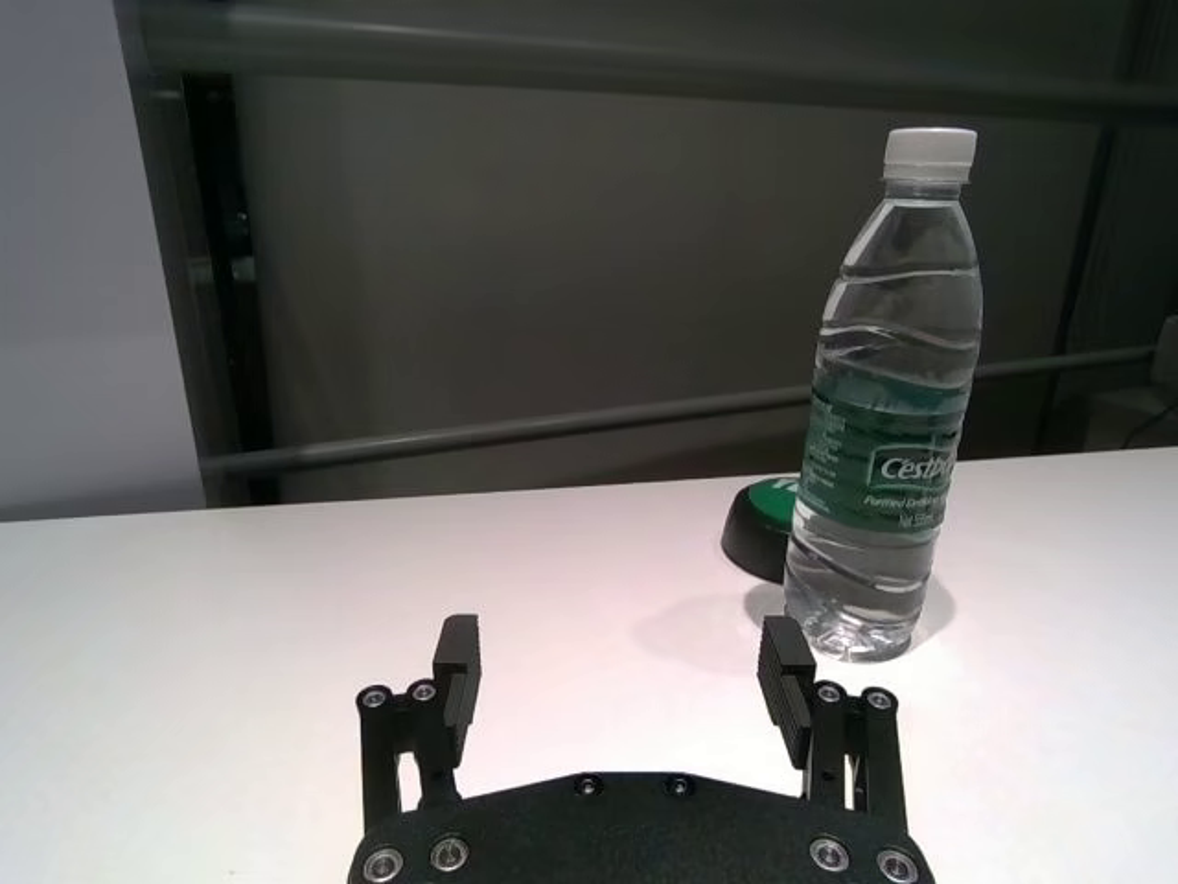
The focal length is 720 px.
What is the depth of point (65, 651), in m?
0.317
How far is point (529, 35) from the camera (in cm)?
60.5
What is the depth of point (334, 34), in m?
0.541
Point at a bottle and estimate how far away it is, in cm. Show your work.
Location: (902, 317)
Opposite edges: (836, 656), (941, 130)
Size in the image = sqrt((941 - 836)^2 + (656 - 130)^2) = 536 px
Actual size ≈ 21.5 cm
Distance from the camera = focal length * actual size / size in the image = 720 * 21.5 / 536 = 28.9 cm
